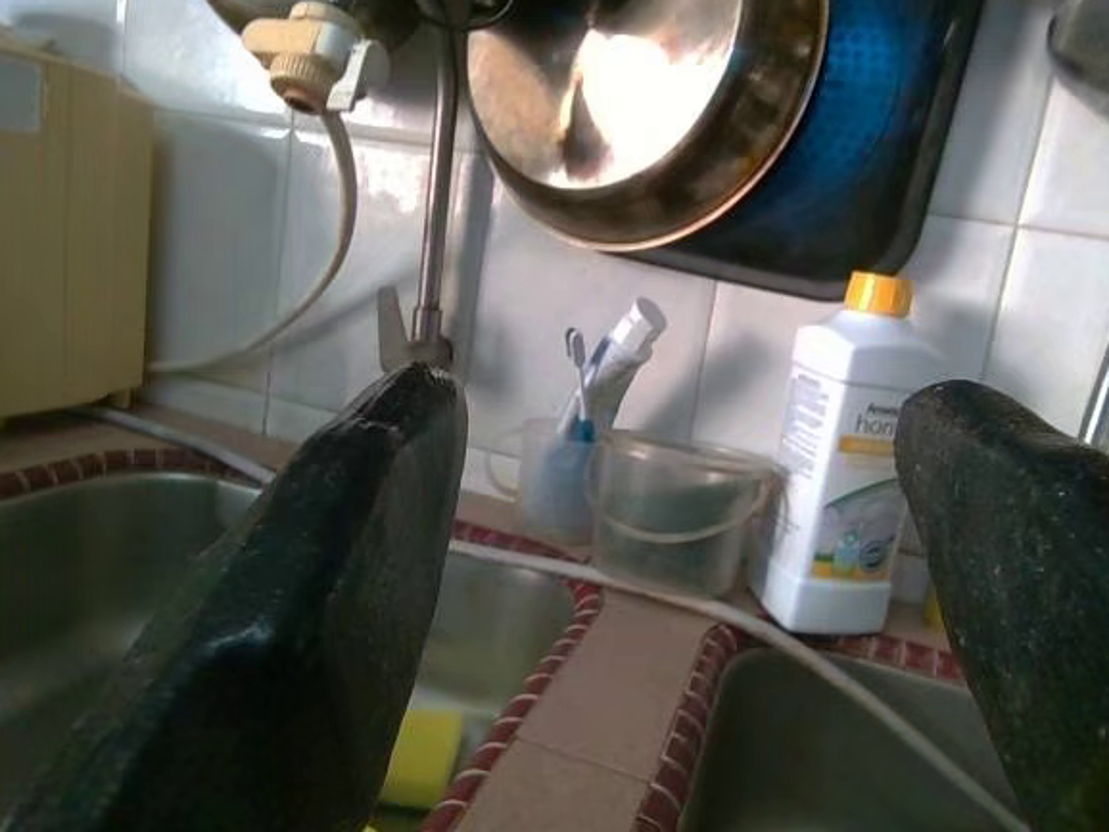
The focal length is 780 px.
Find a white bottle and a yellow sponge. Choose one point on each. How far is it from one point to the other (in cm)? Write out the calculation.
White bottle: pixel (820, 568), depth: about 47.8 cm
Yellow sponge: pixel (428, 740), depth: about 52.7 cm
Offset in the image plane: about 28.6 cm
Depth offset = 52.7 - 47.8 = 4.9 cm
Distance = sqrt(offset in the image plane^2 + depth offset^2) = sqrt(28.6^2 + 4.9^2) = 29.0 cm
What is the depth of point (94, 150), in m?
0.61
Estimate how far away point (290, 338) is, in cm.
68.2
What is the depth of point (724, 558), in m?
0.48
